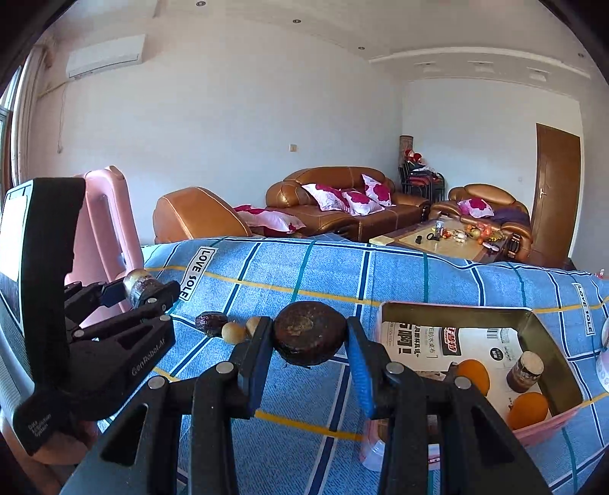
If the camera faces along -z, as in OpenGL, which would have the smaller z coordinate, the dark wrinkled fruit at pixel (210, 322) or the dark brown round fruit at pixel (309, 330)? the dark wrinkled fruit
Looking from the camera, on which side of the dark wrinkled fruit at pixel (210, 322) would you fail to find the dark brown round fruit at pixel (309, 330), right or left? left
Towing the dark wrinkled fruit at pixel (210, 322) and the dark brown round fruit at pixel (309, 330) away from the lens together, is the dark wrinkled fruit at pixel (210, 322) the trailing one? no
